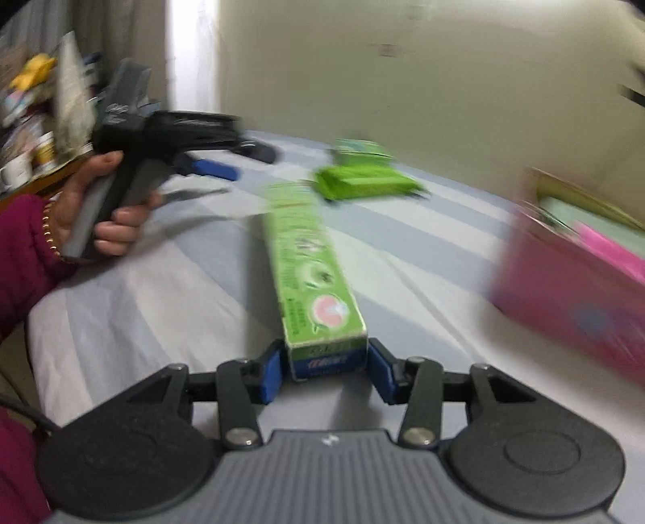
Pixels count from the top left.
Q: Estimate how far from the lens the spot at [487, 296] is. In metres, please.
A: 0.226 m
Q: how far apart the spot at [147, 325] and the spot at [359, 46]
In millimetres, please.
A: 569 mm
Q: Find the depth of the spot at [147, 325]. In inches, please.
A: 7.4 in
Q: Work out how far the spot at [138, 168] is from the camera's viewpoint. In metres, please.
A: 0.208 m
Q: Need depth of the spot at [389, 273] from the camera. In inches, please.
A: 9.7 in
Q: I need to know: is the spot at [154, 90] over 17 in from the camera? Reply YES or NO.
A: YES
